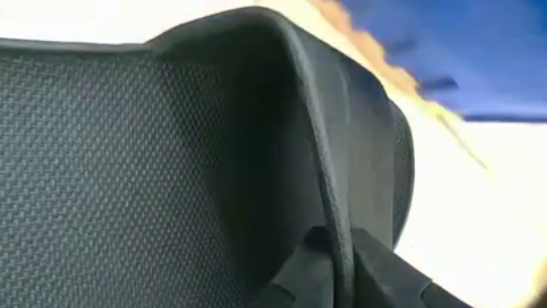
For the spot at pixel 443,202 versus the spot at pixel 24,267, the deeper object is the spot at pixel 443,202.
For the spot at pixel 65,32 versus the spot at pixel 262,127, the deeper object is the spot at pixel 65,32.
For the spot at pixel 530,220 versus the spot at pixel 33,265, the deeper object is the spot at pixel 530,220.
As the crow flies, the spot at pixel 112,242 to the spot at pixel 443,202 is 23.7 centimeters.
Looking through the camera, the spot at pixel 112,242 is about 12.1 centimeters away.
